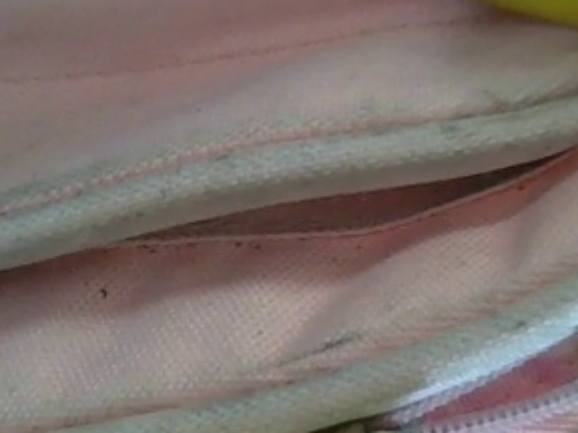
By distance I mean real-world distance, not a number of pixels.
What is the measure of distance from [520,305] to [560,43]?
3.1 centimetres

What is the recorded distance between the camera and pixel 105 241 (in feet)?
0.303

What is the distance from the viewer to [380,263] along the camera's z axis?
91 millimetres

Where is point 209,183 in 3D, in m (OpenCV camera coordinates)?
(-0.008, -0.003, 0.087)

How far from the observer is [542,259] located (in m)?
0.082

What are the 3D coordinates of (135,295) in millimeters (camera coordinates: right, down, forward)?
(-18, 10, 98)

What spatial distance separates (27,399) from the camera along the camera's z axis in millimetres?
93

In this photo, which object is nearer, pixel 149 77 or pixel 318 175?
pixel 318 175

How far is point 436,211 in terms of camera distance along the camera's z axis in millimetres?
93

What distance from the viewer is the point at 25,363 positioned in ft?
0.316

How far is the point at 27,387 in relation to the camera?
0.094 meters

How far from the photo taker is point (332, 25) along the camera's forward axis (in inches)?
4.39

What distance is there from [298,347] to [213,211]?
0.058 ft

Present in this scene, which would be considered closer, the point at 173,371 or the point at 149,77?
the point at 173,371

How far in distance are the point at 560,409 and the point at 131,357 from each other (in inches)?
2.27

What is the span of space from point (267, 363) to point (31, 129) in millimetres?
51

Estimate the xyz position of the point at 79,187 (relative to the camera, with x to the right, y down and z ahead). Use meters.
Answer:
(-0.023, -0.003, 0.090)

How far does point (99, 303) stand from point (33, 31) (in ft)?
0.141

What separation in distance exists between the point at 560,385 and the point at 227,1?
70 mm

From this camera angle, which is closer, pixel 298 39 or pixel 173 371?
pixel 173 371

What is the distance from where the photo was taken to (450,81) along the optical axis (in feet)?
0.291
